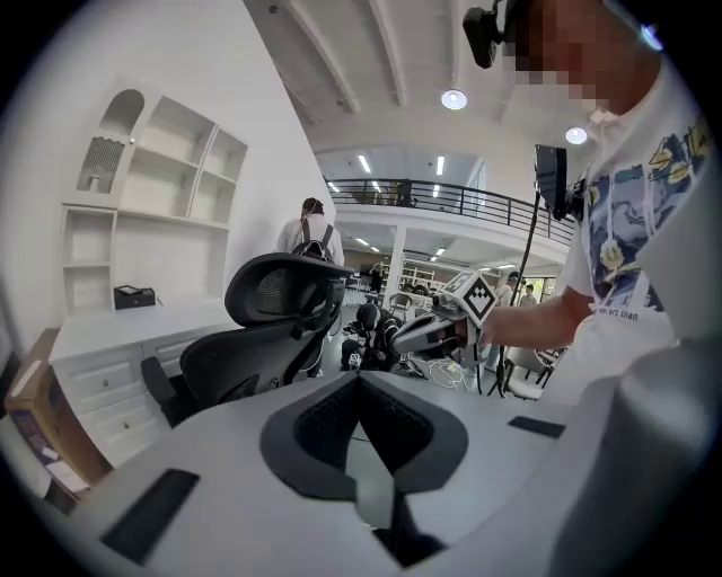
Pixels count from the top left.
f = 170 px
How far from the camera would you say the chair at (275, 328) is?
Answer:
31.7 centimetres
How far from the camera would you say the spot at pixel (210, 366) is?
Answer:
23.6 centimetres
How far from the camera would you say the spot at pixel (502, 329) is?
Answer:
25.8 centimetres
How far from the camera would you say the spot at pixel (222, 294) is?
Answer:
101.7 centimetres
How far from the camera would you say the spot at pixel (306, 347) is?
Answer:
64.2 centimetres
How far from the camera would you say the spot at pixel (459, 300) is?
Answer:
24.0 centimetres
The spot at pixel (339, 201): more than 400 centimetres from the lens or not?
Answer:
yes
